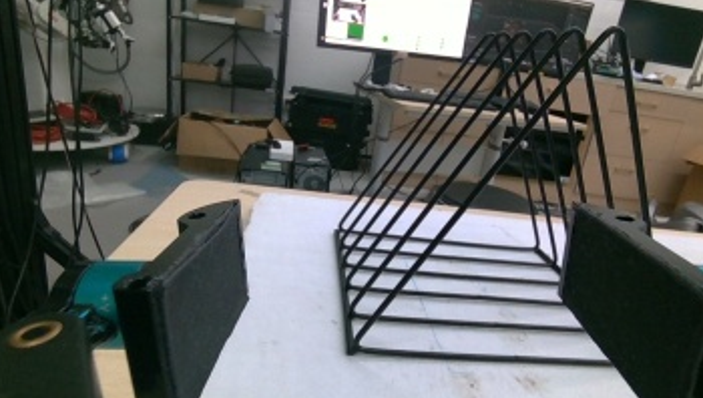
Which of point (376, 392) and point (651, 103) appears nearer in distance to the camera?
point (376, 392)

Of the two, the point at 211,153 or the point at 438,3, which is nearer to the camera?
the point at 438,3

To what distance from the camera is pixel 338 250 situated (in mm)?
351

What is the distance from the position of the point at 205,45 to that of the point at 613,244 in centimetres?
345.8

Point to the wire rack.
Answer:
(479, 238)

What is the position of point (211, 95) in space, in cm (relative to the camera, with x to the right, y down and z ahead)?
(-101.9, -75.5, 321.7)

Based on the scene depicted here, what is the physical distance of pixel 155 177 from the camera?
7.962 ft

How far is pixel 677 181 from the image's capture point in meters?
2.949

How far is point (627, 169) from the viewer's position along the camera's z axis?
289.3cm

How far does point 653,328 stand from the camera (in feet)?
0.239

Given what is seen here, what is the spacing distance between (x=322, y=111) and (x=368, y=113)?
0.304 m

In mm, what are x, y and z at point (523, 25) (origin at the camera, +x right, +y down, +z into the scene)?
(752, -760, 1895)

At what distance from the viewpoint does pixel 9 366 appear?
2.15 inches

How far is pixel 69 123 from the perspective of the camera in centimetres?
240.7

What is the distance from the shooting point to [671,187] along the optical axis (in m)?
2.961

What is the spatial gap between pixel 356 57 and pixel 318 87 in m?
0.351

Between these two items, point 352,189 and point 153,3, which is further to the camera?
point 153,3

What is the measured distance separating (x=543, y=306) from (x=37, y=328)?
0.314 meters
